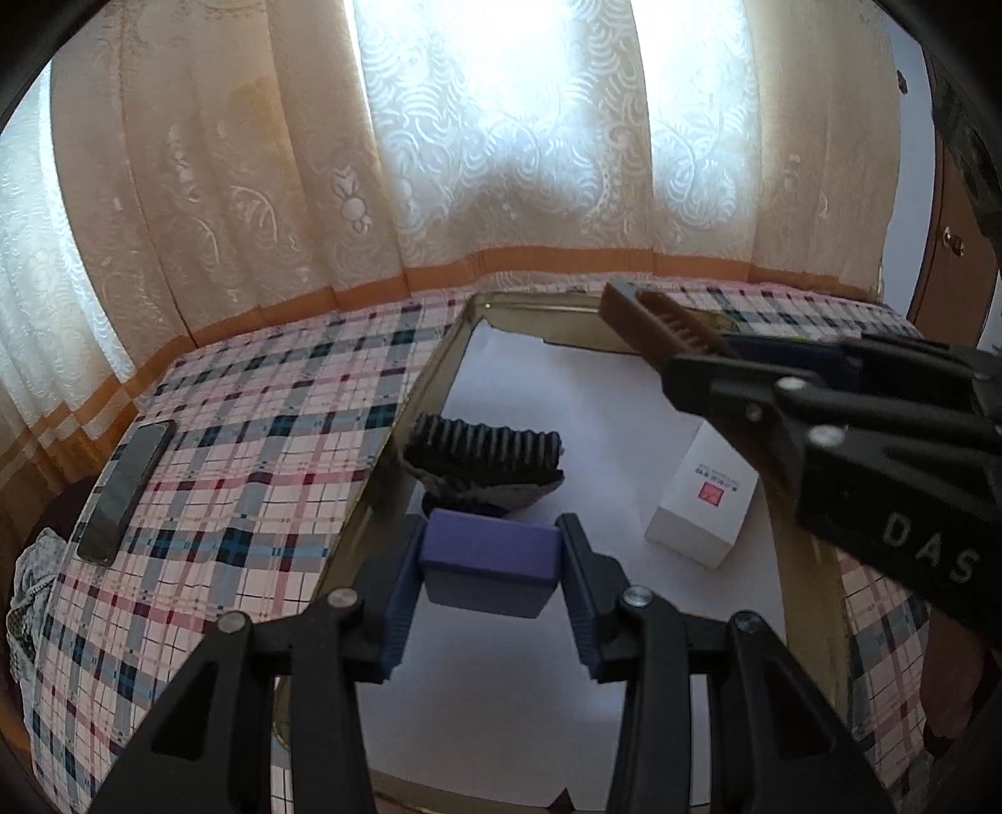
**Should someone behind the camera, looking the same way, grab the brown comb with their left or right hand if they want to reach across their body?
[A] left
[B] right**
A

**Would a right-to-left scan of this photo reach the brown comb before the purple block at <478, 563>?
[A] no
[B] yes**
B

**If the robot kept only the right half of the image, would the white carton at <701, 513> still be visible?
[A] no
[B] yes**
B

